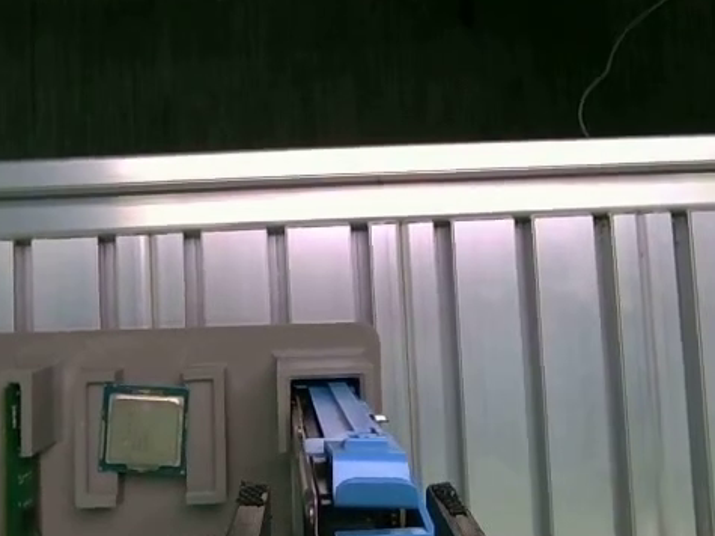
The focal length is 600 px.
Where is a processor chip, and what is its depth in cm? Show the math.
Position in the image: (143, 429)
Edges: (141, 472), (145, 385)
Size in pixels = sqrt((145 - 141)^2 + (472 - 385)^2) = 87 px
Actual size ≈ 3.7 cm
Distance from the camera = focal length * actual size / size in pixels = 600 * 3.7 / 87 = 25.5 cm
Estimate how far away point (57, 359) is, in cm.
26.8
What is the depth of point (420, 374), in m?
0.283
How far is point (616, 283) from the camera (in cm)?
28.9
